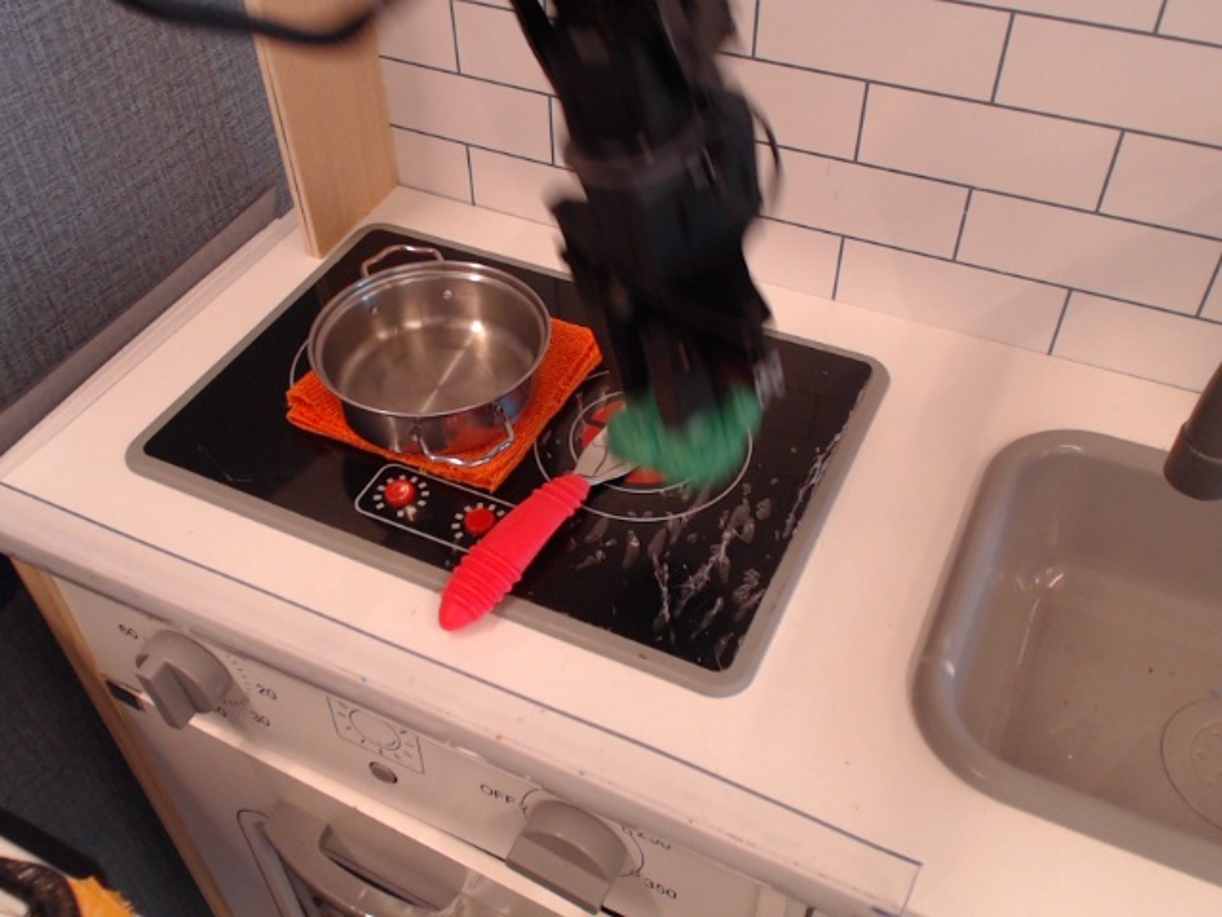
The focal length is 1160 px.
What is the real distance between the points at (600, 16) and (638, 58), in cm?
2.1
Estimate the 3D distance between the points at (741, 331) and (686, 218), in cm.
3.9
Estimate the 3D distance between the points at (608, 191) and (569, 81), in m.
0.036
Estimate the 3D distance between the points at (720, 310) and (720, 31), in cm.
7.7
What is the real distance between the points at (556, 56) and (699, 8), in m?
0.040
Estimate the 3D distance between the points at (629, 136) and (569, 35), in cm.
3.1
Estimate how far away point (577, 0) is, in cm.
31.9
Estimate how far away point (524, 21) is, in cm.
30.9
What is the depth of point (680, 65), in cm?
30.3
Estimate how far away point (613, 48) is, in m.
0.300
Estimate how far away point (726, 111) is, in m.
0.334
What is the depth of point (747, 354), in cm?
34.4
